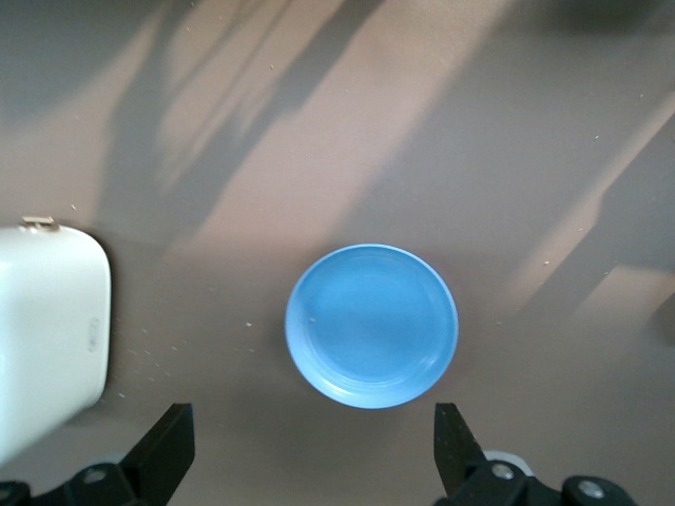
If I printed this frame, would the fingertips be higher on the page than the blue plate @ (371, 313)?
No.
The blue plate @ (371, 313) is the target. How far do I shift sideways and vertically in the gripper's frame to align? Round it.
Move 5cm to the right and 3cm down.
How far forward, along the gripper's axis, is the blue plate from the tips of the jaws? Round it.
It's 33cm.
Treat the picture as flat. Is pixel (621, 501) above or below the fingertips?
In the picture, pixel (621, 501) is below the fingertips.
